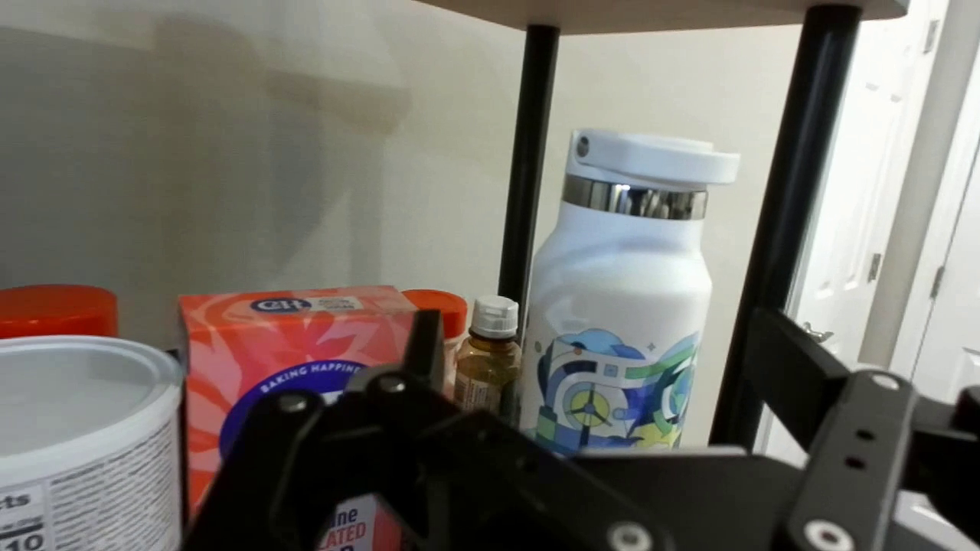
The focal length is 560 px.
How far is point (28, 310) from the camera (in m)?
0.25
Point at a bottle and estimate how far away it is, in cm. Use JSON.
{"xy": [621, 282], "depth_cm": 21.6}
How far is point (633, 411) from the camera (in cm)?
22.3
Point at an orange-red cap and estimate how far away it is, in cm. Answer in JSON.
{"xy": [42, 308], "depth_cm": 25.7}
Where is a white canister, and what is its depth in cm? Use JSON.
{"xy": [89, 387], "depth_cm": 20.8}
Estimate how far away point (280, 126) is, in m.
0.50
